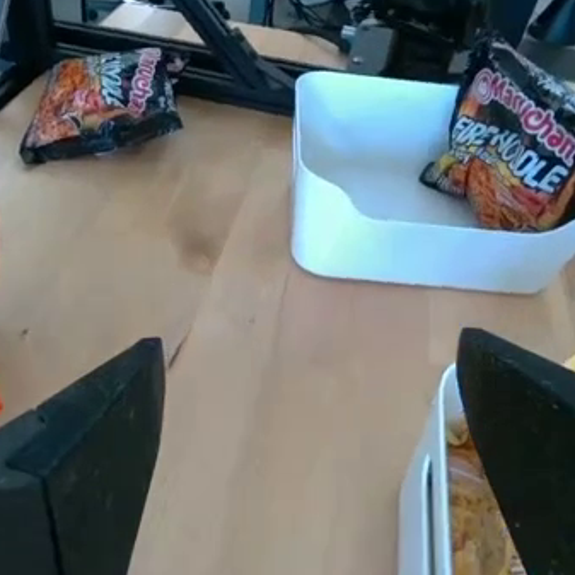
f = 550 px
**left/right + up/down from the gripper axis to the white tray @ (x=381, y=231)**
right by 6.8 cm and down by 3.8 cm

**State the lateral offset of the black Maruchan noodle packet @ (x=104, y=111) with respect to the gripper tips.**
left by 12.3 cm

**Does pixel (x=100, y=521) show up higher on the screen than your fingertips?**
no

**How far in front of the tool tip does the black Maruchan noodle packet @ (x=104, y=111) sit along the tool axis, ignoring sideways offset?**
34.5 cm

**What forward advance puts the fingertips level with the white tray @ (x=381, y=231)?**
22.4 cm

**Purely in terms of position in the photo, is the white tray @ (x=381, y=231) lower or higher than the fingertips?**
higher

